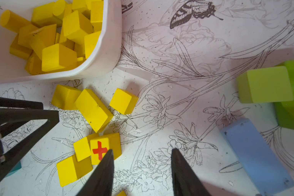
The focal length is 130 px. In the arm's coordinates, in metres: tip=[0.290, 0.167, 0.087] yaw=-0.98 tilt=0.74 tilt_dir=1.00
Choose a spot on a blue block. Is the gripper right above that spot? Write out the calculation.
Blue block: at (255, 156)
Spot straight below the gripper: (163, 137)
Error right in the picture ~ 0.092 m
Error up in the picture ~ -0.006 m
Picture right, in the arm's axes = (cos(yaw), sin(yaw)) = (cos(-0.98), sin(-0.98)) = (0.557, -0.830)
Picture up, in the arm's axes = (-sin(yaw), cos(yaw)) = (0.830, 0.557)
Move = error right * picture right + error up * picture up = 0.092 * (0.557, -0.830) + (-0.006) * (0.830, 0.557) = (0.046, -0.080) m
Target = tip + move = (0.290, 0.167) + (0.046, -0.080) = (0.336, 0.087) m
Distance to move = sqrt(0.046**2 + (-0.080)**2) = 0.092 m
Lined up (within 0.02 m)? 0.092 >= 0.02, so no
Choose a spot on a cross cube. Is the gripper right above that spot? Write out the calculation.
Cross cube: at (99, 148)
Spot straight below the gripper: (163, 137)
Error right in the picture ~ -0.075 m
Error up in the picture ~ -0.013 m
Picture right, in the arm's axes = (cos(yaw), sin(yaw)) = (cos(-0.98), sin(-0.98)) = (0.557, -0.830)
Picture up, in the arm's axes = (-sin(yaw), cos(yaw)) = (0.830, 0.557)
Move = error right * picture right + error up * picture up = -0.075 * (0.557, -0.830) + (-0.013) * (0.830, 0.557) = (-0.053, 0.055) m
Target = tip + move = (0.290, 0.167) + (-0.053, 0.055) = (0.237, 0.222) m
Distance to move = sqrt((-0.053)**2 + 0.055**2) = 0.076 m
Lined up (within 0.02 m)? 0.076 >= 0.02, so no
